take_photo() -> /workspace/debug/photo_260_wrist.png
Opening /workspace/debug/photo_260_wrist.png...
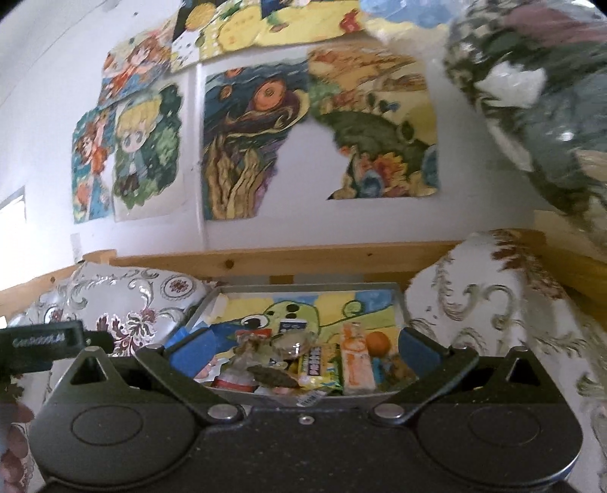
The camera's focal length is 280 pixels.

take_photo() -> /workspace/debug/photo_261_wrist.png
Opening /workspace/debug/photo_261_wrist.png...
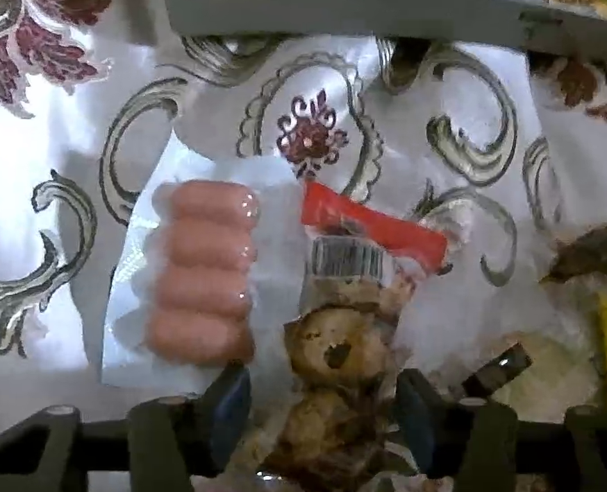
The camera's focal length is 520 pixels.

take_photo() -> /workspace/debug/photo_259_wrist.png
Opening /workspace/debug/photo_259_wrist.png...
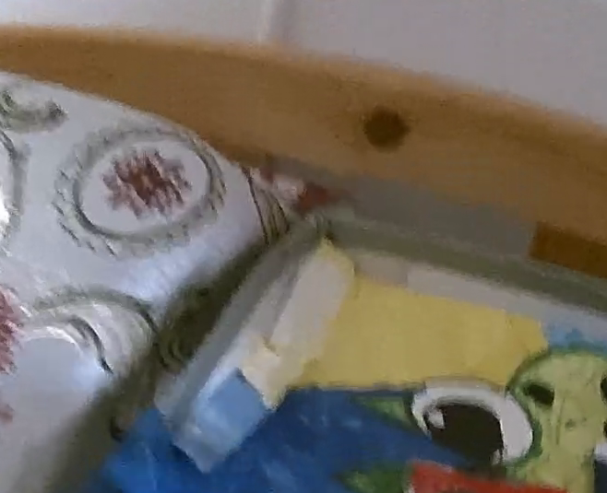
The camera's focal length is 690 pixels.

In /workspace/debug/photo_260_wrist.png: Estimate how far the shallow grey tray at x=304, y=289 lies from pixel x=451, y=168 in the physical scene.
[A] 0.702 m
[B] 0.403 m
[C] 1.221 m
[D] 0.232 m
B
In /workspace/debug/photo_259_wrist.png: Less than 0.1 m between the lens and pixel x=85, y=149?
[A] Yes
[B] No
B
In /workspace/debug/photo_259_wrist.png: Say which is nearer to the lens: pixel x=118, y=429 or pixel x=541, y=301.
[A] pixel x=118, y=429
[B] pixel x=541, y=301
A
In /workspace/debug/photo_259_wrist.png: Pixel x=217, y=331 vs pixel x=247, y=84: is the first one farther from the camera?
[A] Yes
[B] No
B
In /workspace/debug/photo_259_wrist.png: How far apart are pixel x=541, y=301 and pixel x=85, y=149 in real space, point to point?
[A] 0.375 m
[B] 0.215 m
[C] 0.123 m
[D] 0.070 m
B
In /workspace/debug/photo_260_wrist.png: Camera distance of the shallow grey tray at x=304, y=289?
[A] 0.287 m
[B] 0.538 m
B
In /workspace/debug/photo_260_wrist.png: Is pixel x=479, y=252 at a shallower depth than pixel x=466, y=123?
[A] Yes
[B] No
A
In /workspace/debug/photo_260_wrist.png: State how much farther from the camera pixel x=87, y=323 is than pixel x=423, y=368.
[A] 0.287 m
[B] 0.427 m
A
